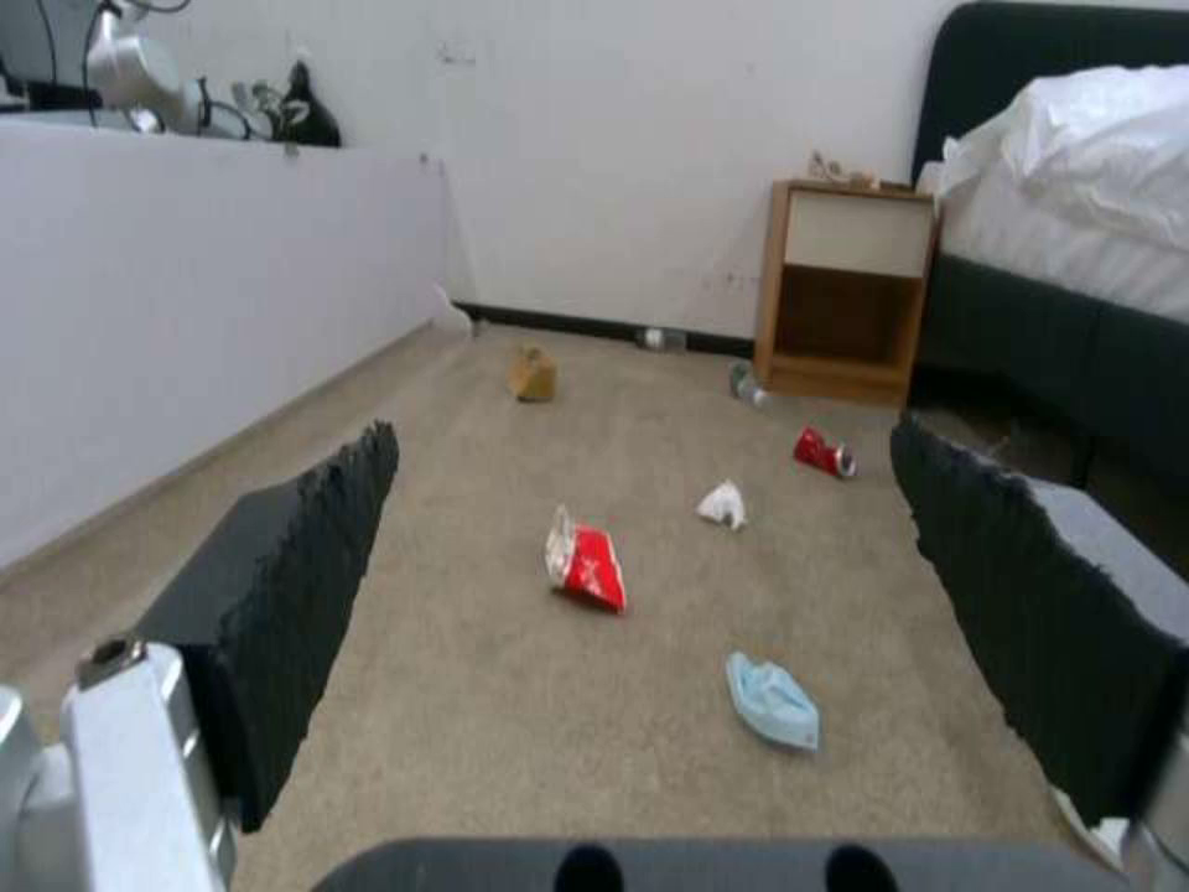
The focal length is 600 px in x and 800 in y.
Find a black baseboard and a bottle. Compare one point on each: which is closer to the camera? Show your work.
Black baseboard: pixel (704, 342), depth ~ 201.2 cm
Bottle: pixel (744, 388), depth ~ 160.9 cm
Depths: 160.9 < 201.2
Closer: bottle
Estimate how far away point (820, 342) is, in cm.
185.1
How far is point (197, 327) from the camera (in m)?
1.014
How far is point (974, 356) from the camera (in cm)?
137.5
